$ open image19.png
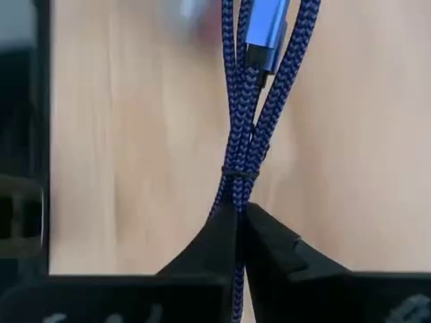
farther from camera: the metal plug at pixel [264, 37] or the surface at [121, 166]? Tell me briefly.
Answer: Probably the surface at [121, 166].
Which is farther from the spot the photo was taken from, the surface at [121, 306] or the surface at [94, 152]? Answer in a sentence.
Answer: The surface at [94, 152] is further away.
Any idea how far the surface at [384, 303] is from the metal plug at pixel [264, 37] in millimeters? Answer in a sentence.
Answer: It comes to 81 millimetres.
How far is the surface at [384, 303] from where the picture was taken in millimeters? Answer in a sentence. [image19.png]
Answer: It's about 35 millimetres away.
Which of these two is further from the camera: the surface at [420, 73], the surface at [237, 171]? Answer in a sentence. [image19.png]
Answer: It would be the surface at [420, 73].
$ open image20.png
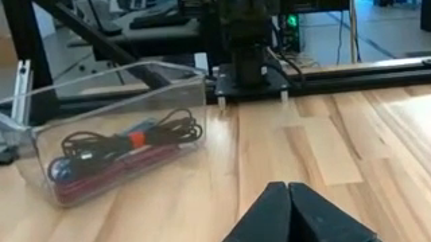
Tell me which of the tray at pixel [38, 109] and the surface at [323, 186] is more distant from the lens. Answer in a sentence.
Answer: My answer is the tray at pixel [38, 109].
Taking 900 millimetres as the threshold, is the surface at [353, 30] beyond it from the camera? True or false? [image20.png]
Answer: True.
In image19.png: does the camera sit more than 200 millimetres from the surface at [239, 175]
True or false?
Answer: False.
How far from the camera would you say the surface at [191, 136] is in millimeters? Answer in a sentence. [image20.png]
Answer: I'd estimate 580 millimetres.
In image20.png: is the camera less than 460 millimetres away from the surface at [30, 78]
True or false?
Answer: False.
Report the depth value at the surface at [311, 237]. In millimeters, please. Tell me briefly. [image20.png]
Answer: Around 78 millimetres.
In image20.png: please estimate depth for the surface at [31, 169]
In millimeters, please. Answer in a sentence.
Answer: Its depth is about 506 millimetres.
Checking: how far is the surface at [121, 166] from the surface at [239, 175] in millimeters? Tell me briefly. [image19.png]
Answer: Best guess: 151 millimetres.
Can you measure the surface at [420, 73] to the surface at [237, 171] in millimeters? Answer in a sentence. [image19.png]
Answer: I get 184 millimetres.
